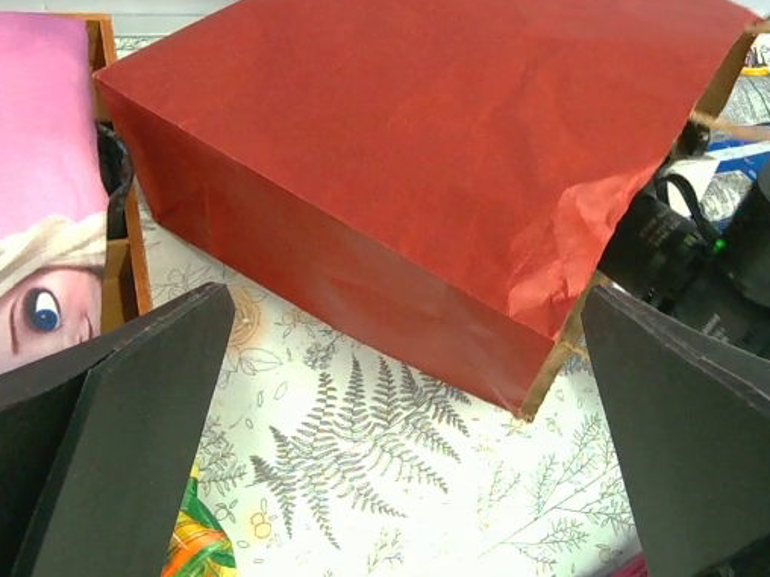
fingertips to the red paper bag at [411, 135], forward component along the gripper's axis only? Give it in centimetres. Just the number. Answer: 12.8
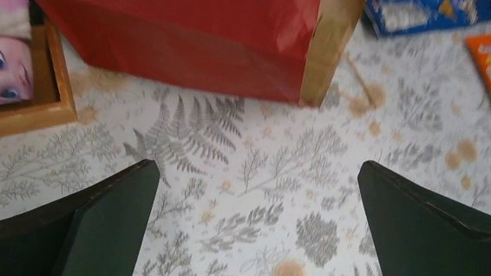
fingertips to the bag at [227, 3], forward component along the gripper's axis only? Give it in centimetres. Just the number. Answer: 13.2
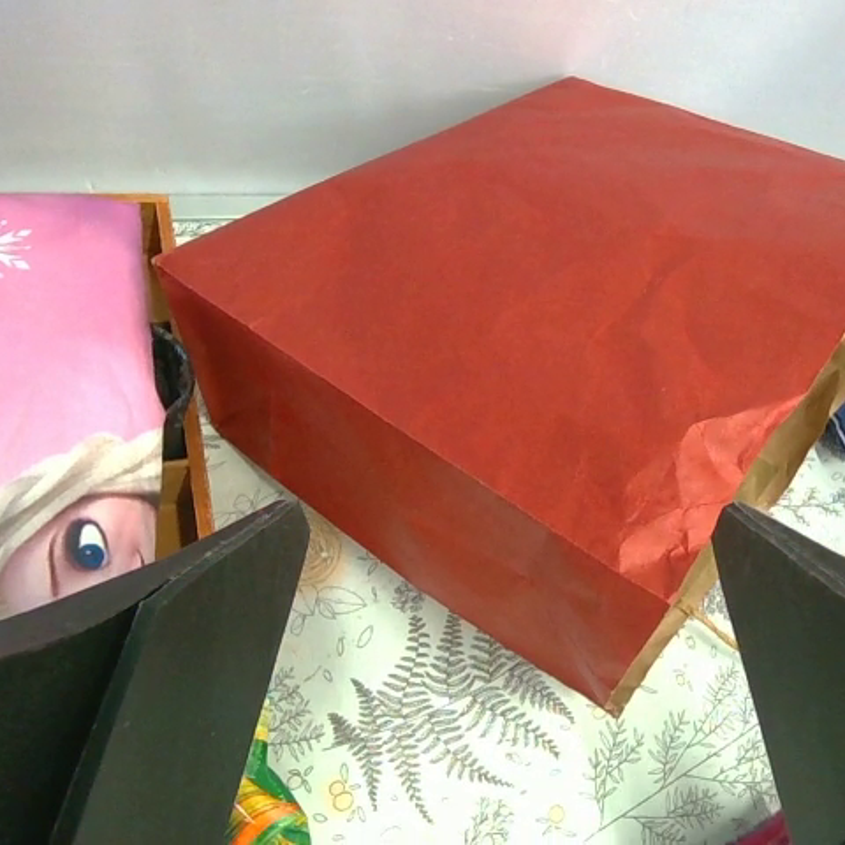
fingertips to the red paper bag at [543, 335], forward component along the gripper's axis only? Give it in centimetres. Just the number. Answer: 12.5
